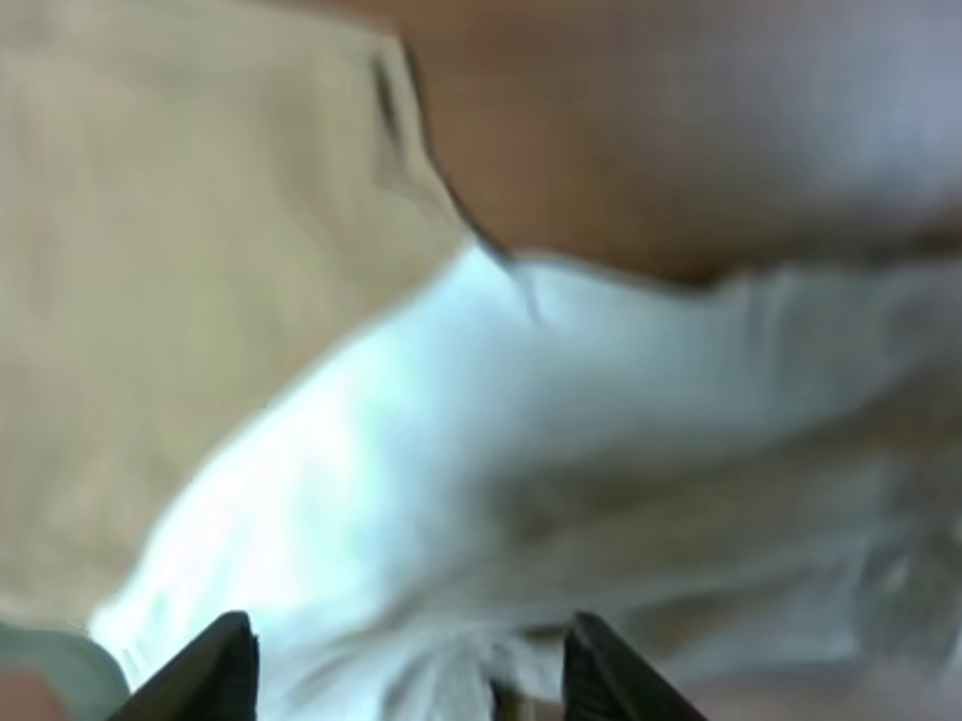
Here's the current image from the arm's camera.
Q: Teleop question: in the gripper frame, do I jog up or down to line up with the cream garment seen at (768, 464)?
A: down
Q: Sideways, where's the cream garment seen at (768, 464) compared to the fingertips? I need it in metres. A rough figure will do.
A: 0.10 right
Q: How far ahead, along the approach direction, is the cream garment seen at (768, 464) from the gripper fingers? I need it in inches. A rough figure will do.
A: 4
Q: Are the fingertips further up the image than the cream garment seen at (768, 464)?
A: no
